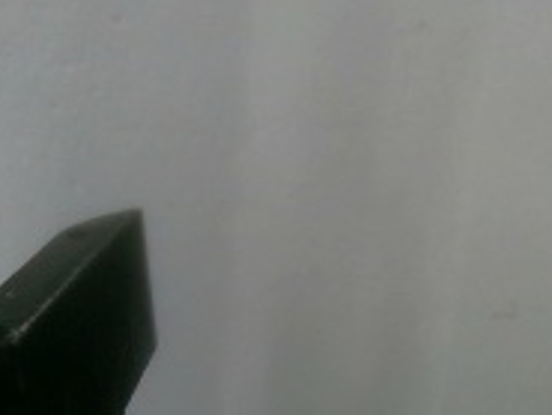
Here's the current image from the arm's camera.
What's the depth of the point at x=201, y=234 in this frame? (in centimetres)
17.7 centimetres
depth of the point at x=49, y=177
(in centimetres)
17.7 centimetres
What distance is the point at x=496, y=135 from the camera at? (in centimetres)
17.0 centimetres
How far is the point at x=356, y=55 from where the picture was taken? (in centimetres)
16.9 centimetres
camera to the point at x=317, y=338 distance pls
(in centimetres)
17.9 centimetres
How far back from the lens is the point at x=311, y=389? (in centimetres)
18.1 centimetres
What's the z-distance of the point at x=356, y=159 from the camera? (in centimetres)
17.2 centimetres
